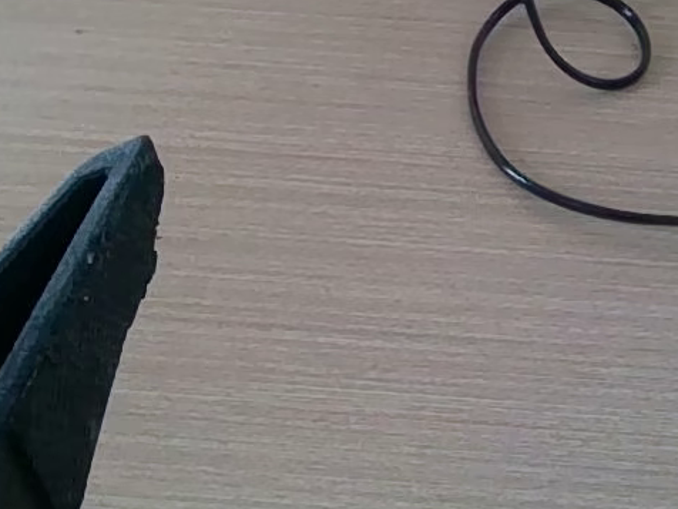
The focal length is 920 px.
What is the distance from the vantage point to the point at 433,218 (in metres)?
0.313

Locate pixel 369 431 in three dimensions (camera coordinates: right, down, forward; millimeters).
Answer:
(10, 50, 267)

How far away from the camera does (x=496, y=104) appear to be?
0.345 m

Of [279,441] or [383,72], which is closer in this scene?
[279,441]

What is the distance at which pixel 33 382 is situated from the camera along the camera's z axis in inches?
3.27

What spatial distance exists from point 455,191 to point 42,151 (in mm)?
146

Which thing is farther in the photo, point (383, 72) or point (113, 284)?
point (383, 72)

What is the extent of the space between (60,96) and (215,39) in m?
0.063

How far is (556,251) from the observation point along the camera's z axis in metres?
0.304

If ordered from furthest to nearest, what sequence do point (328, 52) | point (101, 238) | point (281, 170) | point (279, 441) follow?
point (328, 52), point (281, 170), point (279, 441), point (101, 238)

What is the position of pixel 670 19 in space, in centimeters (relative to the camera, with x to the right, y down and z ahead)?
(14.1, -10.0, 37.4)

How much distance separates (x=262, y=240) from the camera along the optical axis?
0.309m

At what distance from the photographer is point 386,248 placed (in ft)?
1.005

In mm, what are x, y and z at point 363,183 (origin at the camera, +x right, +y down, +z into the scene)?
(10, -25, 323)

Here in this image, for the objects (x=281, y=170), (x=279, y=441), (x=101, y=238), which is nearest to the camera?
(x=101, y=238)

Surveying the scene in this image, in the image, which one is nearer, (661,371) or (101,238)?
(101,238)

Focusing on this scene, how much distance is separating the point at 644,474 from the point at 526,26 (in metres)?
0.196

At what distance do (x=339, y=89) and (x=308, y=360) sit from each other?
0.118 m

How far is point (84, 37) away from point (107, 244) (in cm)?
29.4

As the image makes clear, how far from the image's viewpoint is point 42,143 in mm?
338

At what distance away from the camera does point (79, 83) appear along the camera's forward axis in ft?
1.171

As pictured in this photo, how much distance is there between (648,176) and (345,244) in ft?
0.373

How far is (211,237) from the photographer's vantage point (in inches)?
12.23
